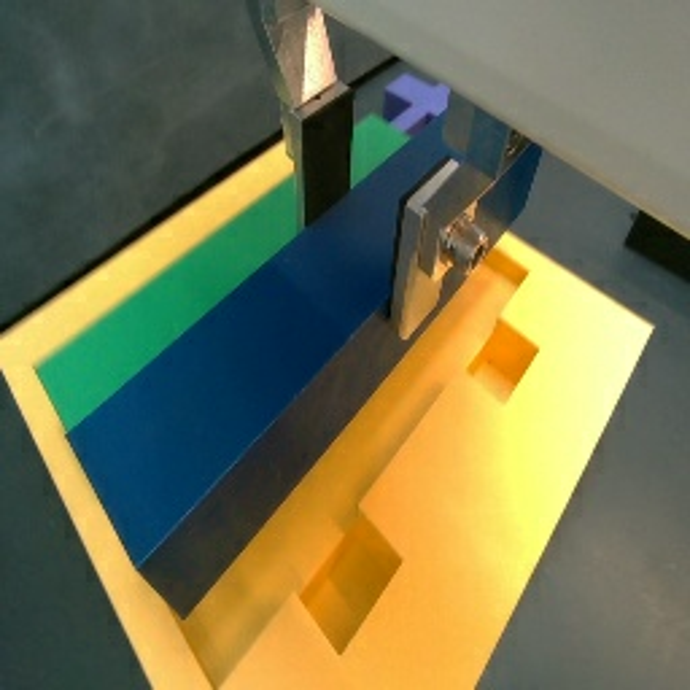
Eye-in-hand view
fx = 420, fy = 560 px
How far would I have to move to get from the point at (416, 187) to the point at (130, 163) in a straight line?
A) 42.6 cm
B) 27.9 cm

B

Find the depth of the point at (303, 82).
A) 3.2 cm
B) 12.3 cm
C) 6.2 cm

B

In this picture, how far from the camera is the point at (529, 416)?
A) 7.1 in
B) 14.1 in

A

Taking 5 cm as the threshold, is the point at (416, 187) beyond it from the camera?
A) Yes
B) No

A

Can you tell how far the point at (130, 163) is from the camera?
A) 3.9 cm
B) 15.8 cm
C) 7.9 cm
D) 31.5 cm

D

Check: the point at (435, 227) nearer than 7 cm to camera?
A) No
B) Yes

A

